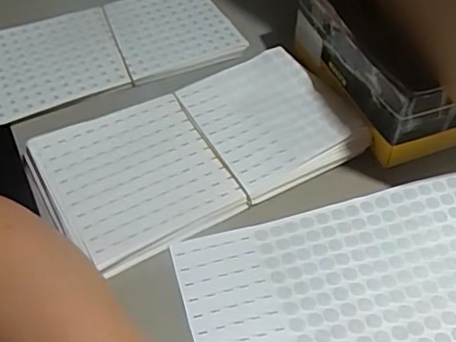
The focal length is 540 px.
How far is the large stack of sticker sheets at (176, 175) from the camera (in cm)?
41.6
